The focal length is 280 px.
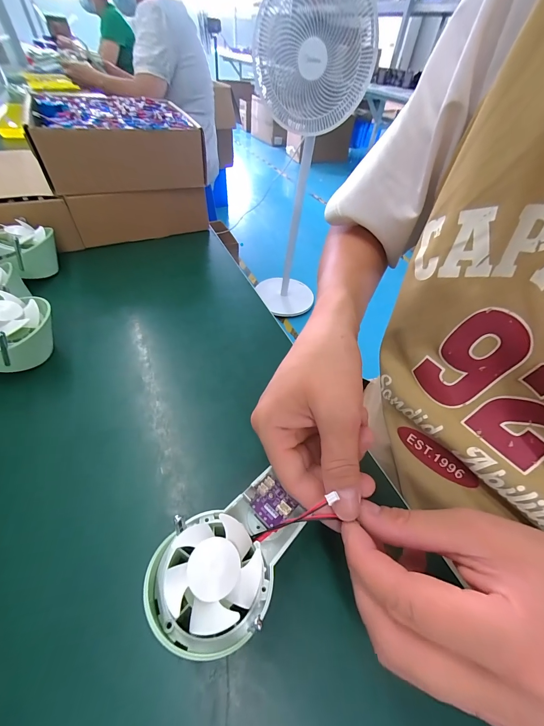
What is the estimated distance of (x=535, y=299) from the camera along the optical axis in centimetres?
17.5

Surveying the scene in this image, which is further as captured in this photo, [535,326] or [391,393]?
[391,393]

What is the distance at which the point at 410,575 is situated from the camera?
0.407ft

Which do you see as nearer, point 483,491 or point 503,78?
point 503,78

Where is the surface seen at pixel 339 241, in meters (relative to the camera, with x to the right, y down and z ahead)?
(0.067, -0.120, 0.276)

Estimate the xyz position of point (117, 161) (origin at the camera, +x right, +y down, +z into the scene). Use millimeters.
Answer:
(-211, -274, 380)

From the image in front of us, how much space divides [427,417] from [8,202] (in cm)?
52.6

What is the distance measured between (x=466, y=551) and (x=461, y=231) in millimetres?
184

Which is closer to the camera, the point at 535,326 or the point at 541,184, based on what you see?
the point at 541,184

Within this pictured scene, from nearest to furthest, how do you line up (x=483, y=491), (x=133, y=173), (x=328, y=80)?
(x=483, y=491) → (x=133, y=173) → (x=328, y=80)

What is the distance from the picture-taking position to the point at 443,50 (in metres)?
0.183

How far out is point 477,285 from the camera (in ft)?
0.622

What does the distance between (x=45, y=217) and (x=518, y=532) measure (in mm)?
555

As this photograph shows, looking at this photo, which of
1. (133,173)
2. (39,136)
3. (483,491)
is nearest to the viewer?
(483,491)

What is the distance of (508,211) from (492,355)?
0.324ft

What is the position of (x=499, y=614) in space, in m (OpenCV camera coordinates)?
(0.087, 0.096, 0.106)

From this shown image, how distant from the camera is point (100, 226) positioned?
408 mm

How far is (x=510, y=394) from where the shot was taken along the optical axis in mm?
210

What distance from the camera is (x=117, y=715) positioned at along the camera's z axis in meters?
0.217

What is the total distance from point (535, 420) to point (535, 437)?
0.040 feet

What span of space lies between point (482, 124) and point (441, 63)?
73 mm

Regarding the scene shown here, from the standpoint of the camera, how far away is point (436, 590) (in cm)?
11.6

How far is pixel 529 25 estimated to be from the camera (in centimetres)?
13.4
